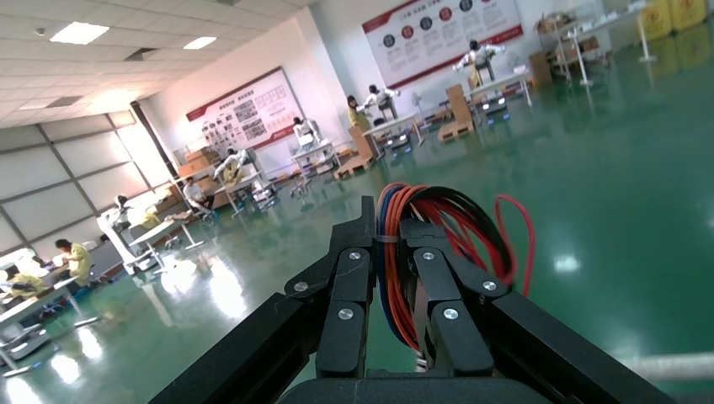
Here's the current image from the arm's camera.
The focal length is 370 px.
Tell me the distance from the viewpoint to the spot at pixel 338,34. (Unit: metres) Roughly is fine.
7.21 m
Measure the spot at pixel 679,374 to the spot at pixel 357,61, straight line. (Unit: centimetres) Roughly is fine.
754 cm
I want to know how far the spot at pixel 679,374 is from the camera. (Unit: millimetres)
465 mm
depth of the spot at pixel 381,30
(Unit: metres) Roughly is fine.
7.09 m
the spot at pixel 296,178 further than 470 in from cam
No
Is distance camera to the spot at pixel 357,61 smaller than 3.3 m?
No
